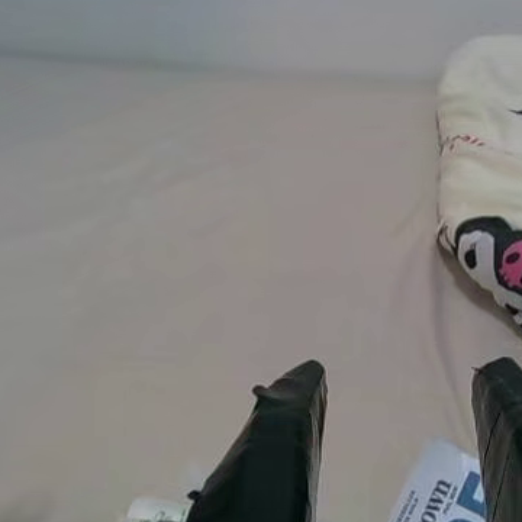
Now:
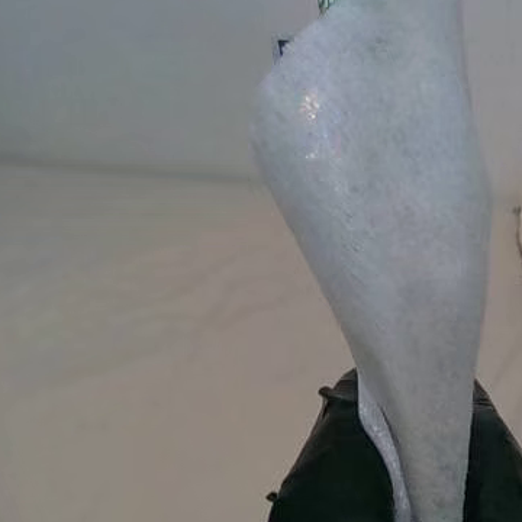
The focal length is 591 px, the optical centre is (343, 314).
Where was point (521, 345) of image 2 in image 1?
[427, 199]
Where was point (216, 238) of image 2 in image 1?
[150, 115]
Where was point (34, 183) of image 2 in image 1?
out of view
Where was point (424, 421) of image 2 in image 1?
out of view
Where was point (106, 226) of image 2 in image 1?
[41, 105]
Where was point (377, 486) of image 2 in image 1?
on the gripper
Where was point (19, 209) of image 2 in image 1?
out of view
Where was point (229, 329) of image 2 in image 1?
[159, 191]
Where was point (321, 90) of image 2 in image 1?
out of view
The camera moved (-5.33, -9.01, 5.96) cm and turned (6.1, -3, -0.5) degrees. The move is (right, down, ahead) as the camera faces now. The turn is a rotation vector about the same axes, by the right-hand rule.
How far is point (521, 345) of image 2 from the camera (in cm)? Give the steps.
In image 1: (427, 199)
Lens distortion: small
Corrected for the turn = (427, 199) rotated by (-6.1, 3, 0.5) degrees = (458, 263)
Parallax in y = 263 − 345 = -82 px
Pixels from centre = 263 − 314 = -51 px
Depth = (focal length × move down − pixels from centre × move ahead) ÷ parallax = (591 × (-9.01) − (-51) × 5.96) ÷ (-82) = (-5324.91 − (-303.96)) ÷ (-82) = -5020.95 ÷ (-82) = 61.2 cm
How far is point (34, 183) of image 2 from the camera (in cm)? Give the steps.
In image 1: out of view, so can't triangulate
Depth ≈ 98.4 cm
